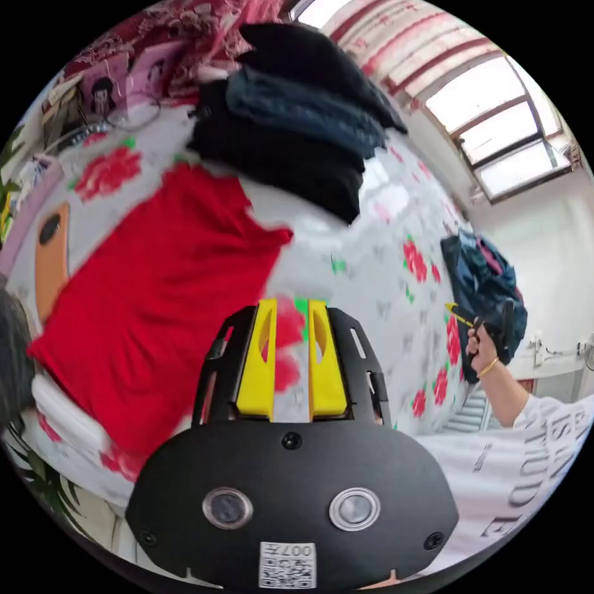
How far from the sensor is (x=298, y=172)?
29.5 centimetres

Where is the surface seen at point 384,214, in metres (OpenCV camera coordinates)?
(0.276, -0.258, 0.497)

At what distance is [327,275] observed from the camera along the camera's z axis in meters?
0.33

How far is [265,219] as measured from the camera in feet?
0.97

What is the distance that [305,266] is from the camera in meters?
0.31

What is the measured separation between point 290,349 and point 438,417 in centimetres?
66.1

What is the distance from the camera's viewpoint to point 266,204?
11.91 inches

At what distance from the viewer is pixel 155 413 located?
14.7cm

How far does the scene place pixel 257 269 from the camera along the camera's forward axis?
0.24m

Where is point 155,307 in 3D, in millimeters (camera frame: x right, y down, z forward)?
(-166, 12, 174)

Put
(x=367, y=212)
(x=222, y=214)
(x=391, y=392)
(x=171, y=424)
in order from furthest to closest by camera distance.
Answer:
(x=367, y=212), (x=391, y=392), (x=222, y=214), (x=171, y=424)

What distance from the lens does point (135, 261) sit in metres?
0.17

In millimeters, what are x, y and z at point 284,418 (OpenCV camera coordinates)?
(-19, 179, 232)

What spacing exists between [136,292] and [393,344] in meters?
0.48

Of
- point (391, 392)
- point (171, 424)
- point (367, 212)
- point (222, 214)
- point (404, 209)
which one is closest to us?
point (171, 424)

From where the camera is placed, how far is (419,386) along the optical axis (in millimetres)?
405

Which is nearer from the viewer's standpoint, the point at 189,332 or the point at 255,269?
the point at 189,332

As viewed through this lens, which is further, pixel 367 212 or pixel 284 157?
pixel 367 212

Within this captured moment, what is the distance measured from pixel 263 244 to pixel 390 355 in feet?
1.15

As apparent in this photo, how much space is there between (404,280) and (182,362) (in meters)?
0.53

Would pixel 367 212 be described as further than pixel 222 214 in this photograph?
Yes

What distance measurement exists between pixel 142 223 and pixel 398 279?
0.55m

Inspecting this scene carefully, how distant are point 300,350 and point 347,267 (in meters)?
0.19
